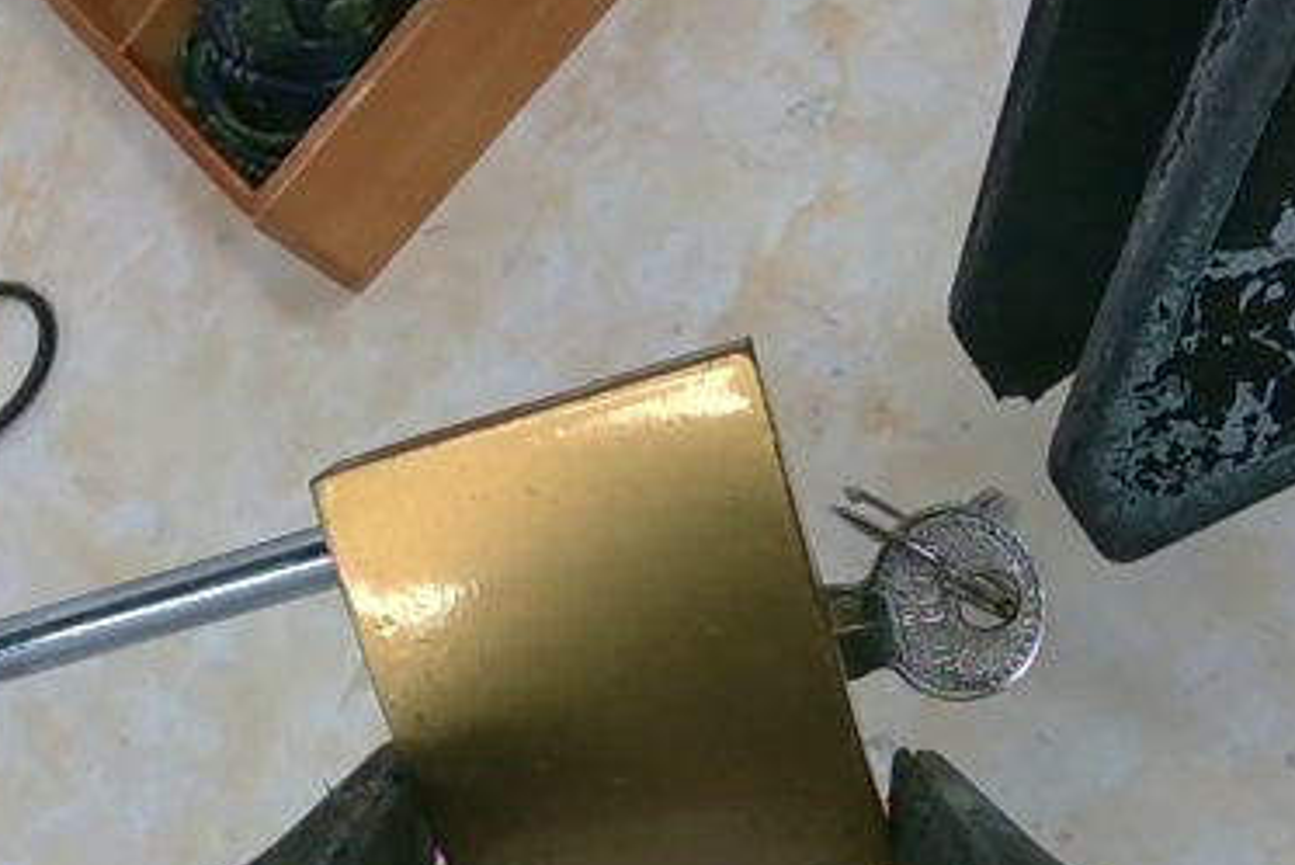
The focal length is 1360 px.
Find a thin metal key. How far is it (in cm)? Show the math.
Location: (946, 609)
Edge pixels: (828, 592), (1043, 597)
Size in the image = √((1043 - 828)² + (597 - 592)²) = 215 px
Physical size ≈ 2.1 cm
Depth = focal length · physical size / size in the image = 1360 · 2.1 / 215 = 13.3 cm
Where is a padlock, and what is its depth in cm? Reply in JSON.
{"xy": [616, 661], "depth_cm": 13.2}
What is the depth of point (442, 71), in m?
0.37
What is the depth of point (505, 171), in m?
0.40
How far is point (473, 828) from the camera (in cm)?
13.8
